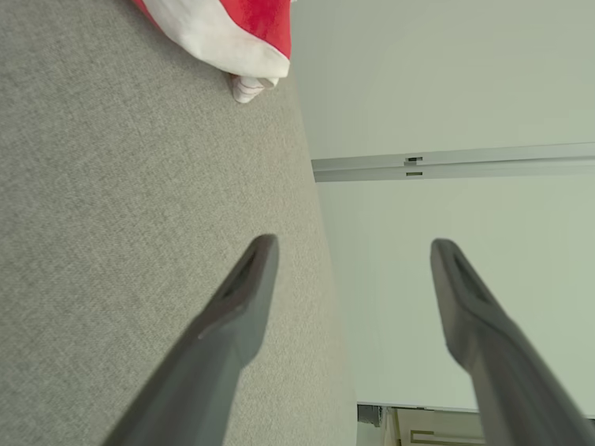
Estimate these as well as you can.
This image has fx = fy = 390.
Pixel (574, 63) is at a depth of 569 millimetres.
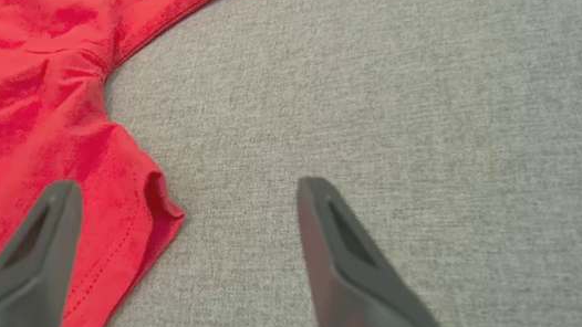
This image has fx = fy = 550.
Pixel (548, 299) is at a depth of 146 millimetres.
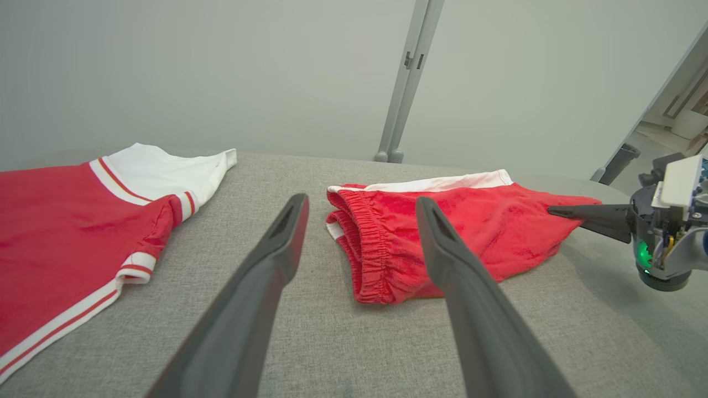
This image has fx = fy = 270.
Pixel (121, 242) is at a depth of 194 millimetres.
